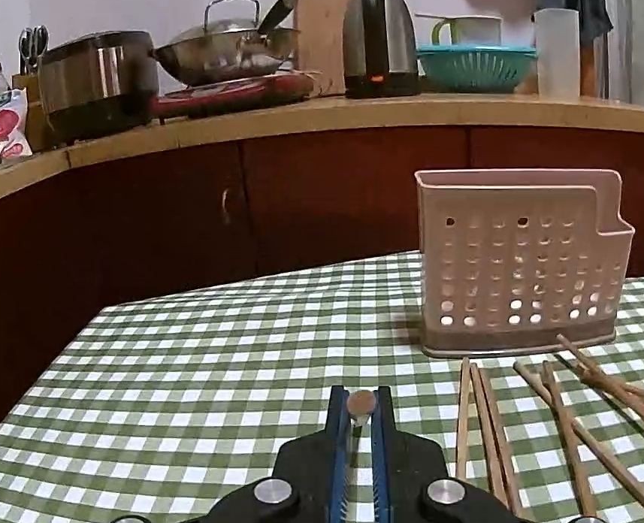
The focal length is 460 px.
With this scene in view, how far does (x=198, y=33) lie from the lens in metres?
0.83

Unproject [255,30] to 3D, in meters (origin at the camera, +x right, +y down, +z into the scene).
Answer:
(-0.134, -0.443, 0.806)

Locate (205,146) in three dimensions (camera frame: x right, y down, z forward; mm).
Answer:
(-197, -193, 749)

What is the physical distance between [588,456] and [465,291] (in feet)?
0.53

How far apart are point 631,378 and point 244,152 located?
64.0 centimetres

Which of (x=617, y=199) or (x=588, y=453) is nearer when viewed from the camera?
(x=588, y=453)

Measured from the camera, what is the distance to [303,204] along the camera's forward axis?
767 millimetres

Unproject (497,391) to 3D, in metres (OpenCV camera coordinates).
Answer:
(0.133, 0.098, 0.325)

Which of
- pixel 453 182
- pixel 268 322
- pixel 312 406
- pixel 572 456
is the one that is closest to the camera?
pixel 572 456

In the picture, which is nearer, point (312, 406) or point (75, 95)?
point (312, 406)

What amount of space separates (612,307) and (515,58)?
28.47 inches

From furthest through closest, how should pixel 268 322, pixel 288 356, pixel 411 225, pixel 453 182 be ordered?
pixel 411 225 → pixel 268 322 → pixel 288 356 → pixel 453 182

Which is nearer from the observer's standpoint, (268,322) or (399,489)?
(399,489)

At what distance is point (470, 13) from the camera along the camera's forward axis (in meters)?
1.09

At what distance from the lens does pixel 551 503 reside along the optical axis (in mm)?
219

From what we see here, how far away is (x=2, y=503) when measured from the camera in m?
0.24

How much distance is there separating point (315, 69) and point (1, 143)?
0.81m

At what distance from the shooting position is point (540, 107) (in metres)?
0.63

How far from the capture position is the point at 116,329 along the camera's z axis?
0.49 metres

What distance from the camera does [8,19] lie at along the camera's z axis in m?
1.12

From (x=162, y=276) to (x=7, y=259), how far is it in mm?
309

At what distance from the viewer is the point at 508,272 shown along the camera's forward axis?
34.0 cm

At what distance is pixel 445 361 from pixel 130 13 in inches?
54.06
